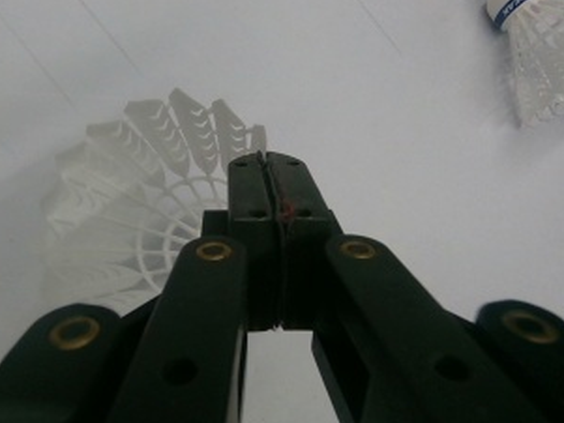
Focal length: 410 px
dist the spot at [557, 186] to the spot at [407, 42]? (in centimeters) 12
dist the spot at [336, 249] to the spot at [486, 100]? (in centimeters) 20
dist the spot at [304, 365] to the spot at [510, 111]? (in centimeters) 18
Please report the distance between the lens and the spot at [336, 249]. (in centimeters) 8
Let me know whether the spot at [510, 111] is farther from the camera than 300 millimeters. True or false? false
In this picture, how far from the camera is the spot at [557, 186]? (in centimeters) 25
